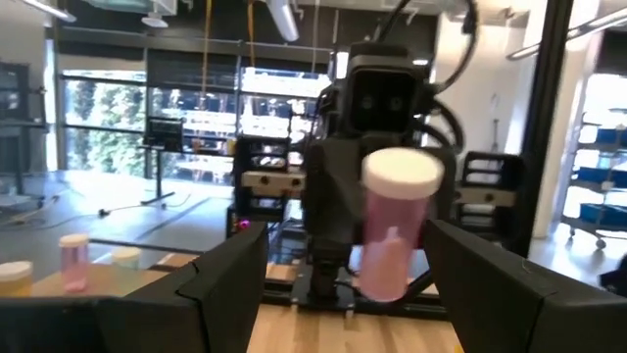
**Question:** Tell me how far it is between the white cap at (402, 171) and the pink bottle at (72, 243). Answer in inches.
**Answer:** 15.0 in

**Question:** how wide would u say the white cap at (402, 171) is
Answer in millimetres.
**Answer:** 27 mm

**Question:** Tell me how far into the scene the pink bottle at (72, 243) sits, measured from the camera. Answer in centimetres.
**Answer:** 34.0 cm

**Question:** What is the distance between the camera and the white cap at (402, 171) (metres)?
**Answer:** 0.108 m

